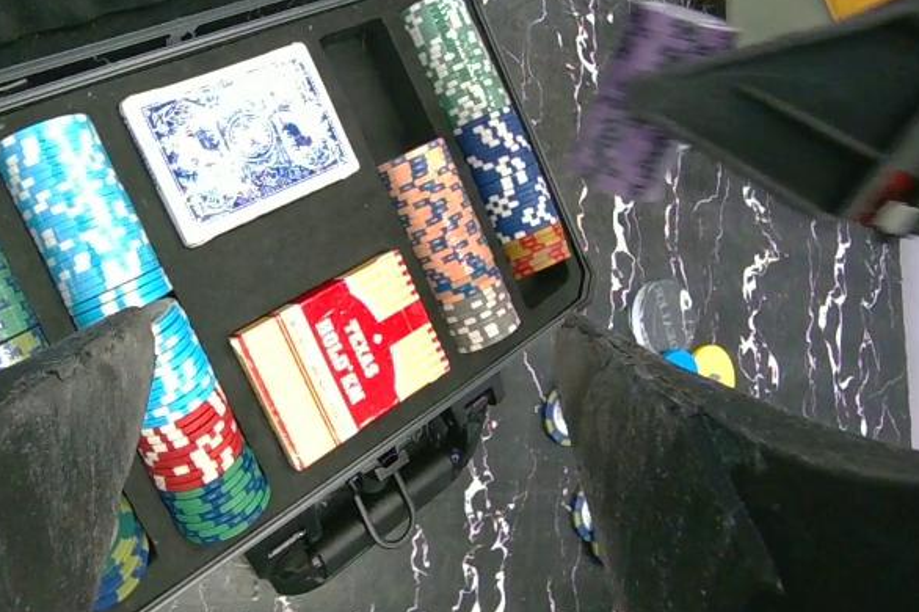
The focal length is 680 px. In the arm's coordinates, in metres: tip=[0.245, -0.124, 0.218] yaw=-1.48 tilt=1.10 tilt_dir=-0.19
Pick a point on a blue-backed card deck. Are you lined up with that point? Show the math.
Blue-backed card deck: at (239, 134)
Spot straight below the gripper: (187, 337)
Offset right in the image ≈ 0.019 m
Offset up in the image ≈ 0.089 m
Image right, in the arm's axes = (cos(yaw), sin(yaw)) = (cos(-1.48), sin(-1.48)) = (0.091, -0.996)
Image up, in the arm's axes = (-sin(yaw), cos(yaw)) = (0.996, 0.091)
Move = offset right × image right + offset up × image up = 0.019 × (0.091, -0.996) + 0.089 × (0.996, 0.091) = (0.090, -0.011) m
Goal = tip + move = (0.245, -0.124) + (0.090, -0.011) = (0.335, -0.135) m
Length of the move = √(0.090² + (-0.011)²) = 0.091 m
Lined up (within 0.02 m)? 0.091 ≥ 0.02, so no
